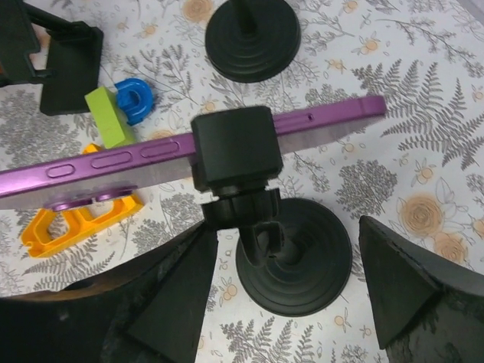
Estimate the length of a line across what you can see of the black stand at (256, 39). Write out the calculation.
Physical span ≈ 11.1 cm
Opposite edges: (205, 39), (300, 39)
Apparent span = 300 - 205 = 95 px
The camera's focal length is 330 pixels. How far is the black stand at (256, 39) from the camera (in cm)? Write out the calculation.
Distance = focal length * physical span / apparent span = 330 * 11.1 / 95 = 38.6 cm
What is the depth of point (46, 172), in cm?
10.1
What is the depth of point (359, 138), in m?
0.346
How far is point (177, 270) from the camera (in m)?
0.095
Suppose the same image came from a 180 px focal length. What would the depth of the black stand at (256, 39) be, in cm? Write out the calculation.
Distance = focal length * physical span / apparent span = 180 * 11.1 / 95 = 21.0 cm
